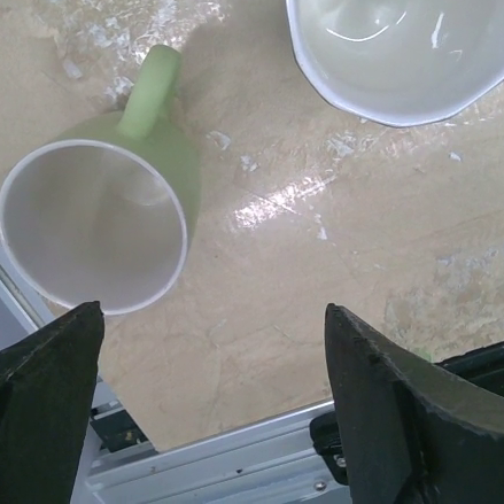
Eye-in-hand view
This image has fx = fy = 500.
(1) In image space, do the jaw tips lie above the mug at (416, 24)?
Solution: no
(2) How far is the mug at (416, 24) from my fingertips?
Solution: 18.6 centimeters
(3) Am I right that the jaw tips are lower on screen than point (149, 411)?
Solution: no
